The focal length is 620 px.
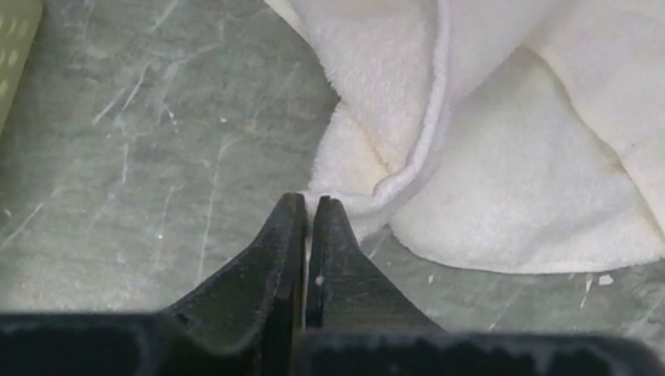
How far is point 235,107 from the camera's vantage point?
12.62 inches

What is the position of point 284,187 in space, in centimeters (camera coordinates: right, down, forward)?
(-2.6, -0.1, 33.0)

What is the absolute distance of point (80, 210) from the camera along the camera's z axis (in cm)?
32.1

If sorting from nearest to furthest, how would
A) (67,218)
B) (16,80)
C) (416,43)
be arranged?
(416,43) → (16,80) → (67,218)

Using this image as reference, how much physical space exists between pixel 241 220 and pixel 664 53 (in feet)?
0.81

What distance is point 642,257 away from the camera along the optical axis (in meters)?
0.35

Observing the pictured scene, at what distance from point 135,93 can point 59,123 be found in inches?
1.63

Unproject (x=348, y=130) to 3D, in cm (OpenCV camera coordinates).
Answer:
(0.7, -2.6, 27.4)

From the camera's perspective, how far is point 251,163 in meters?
0.33

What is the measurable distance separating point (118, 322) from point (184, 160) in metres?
0.29

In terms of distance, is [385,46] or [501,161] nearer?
[385,46]

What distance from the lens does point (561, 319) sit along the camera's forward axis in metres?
0.36

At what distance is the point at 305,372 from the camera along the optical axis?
0.03 metres

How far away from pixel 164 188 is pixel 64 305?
0.08 m

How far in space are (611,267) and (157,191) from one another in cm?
25.7

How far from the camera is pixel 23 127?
0.31m

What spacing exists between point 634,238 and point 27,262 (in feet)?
1.08

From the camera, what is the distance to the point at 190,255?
13.04 inches

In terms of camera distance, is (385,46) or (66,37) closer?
(385,46)

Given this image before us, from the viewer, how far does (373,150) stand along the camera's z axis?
0.27 metres

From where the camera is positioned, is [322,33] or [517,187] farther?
[517,187]

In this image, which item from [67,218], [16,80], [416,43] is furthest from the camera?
[67,218]

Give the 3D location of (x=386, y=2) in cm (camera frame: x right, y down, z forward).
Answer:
(2.4, -8.3, 26.8)
